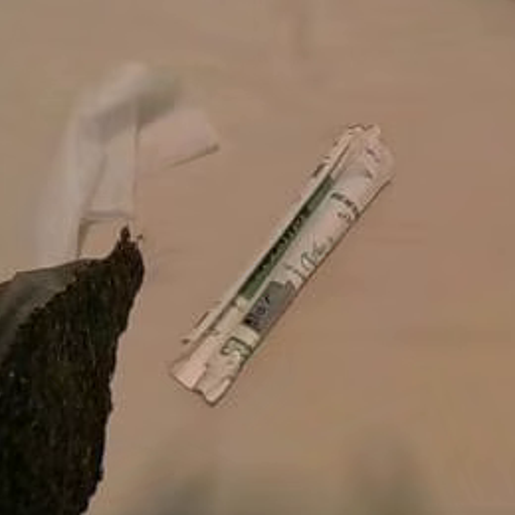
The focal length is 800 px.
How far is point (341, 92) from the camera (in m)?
0.41
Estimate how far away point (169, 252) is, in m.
0.37
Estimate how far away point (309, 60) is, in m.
0.42
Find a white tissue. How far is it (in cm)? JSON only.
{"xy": [127, 129], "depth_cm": 39.7}
